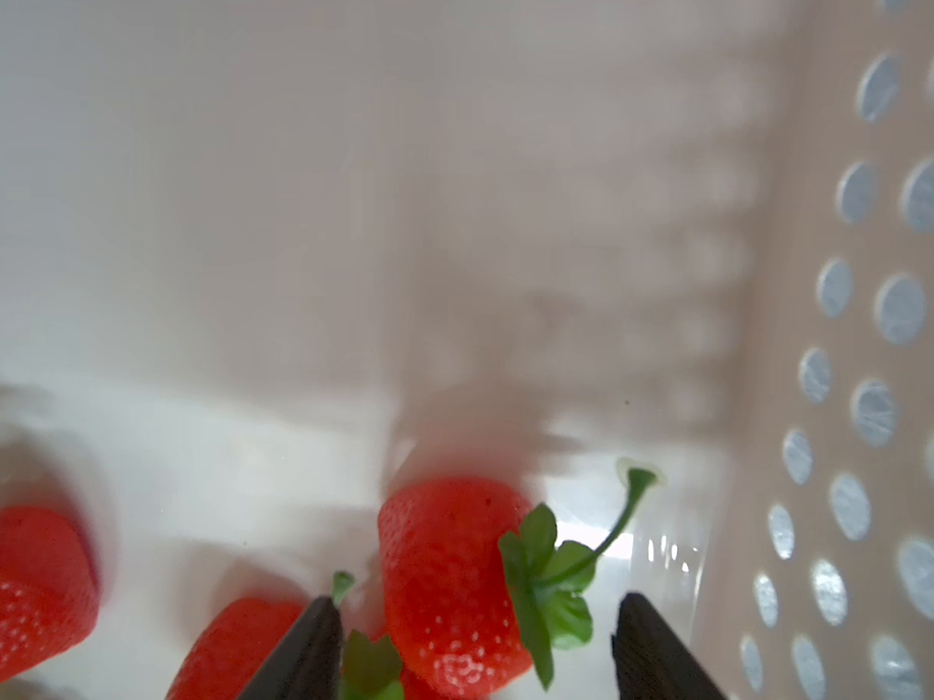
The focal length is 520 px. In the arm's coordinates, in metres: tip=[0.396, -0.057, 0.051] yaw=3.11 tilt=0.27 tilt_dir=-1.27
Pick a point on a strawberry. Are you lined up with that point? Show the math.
Strawberry: pixel (445, 589)
Where the gripper would land: (490, 569)
Error right in the picture ≈ -0.009 m
Error up in the picture ≈ -0.004 m
Picture right, in the arm's axes = (cos(yaw), sin(yaw)) = (cos(3.11), sin(3.11)) = (-1.000, 0.032)
Picture up, in the arm's axes = (-sin(yaw), cos(yaw)) = (-0.032, -1.000)
Move = error right × picture right + error up × picture up = -0.009 × (-1.000, 0.032) + (-0.004) × (-0.032, -1.000) = (0.009, 0.004) m
New position = tip + move = (0.396, -0.057) + (0.009, 0.004) = (0.405, -0.053) m
Distance to move = √(0.009² + 0.004²) = 0.010 m
Lined up (within 0.02 m)? 0.010 < 0.02, so yes
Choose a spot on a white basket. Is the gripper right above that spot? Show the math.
White basket: pixel (240, 199)
Where the gripper would land: (490, 569)
Error right in the picture ≈ -0.057 m
Error up in the picture ≈ 0.073 m
Picture right, in the arm's axes = (cos(yaw), sin(yaw)) = (cos(3.11), sin(3.11)) = (-1.000, 0.032)
Picture up, in the arm's axes = (-sin(yaw), cos(yaw)) = (-0.032, -1.000)
Move = error right × picture right + error up × picture up = -0.057 × (-1.000, 0.032) + 0.073 × (-0.032, -1.000) = (0.055, -0.075) m
New position = tip + move = (0.396, -0.057) + (0.055, -0.075) = (0.451, -0.132) m
Distance to move = √(0.055² + (-0.075)²) = 0.093 m
Lined up (within 0.02 m)? 0.093 ≥ 0.02, so no
